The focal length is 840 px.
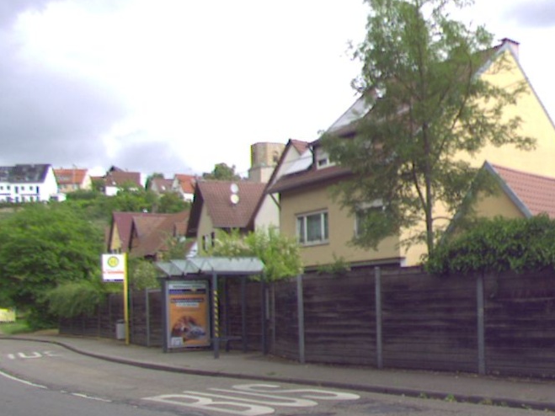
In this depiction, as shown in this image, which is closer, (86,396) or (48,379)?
(86,396)

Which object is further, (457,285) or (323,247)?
(323,247)

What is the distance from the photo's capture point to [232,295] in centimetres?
2702

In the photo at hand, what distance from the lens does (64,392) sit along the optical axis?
1866 cm

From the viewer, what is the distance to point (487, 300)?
1478 cm

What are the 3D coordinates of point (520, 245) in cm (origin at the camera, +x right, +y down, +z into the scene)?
(406, 57, 1381)

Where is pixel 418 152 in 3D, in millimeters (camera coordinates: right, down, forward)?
(2806, -1106, 16853)

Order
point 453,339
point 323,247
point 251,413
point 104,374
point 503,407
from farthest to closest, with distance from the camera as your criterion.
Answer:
point 323,247, point 104,374, point 453,339, point 251,413, point 503,407

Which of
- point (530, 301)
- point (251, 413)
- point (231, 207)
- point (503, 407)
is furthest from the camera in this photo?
point (231, 207)

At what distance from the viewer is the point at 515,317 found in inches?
555

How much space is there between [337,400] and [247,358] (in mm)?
10534

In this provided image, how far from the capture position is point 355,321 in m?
18.1

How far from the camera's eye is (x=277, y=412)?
12698 mm

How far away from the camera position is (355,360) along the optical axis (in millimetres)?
18065

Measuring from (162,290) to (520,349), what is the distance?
66.0 ft

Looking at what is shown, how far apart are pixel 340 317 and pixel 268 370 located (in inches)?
79.5

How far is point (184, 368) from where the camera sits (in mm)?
21027

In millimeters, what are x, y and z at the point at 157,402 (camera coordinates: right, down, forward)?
(-2064, 3344, 15463)

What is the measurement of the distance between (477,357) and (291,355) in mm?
6807

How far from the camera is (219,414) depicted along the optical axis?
42.6ft

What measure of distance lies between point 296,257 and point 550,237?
512 inches

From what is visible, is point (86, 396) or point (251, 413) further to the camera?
point (86, 396)

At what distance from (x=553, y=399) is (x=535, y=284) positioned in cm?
290
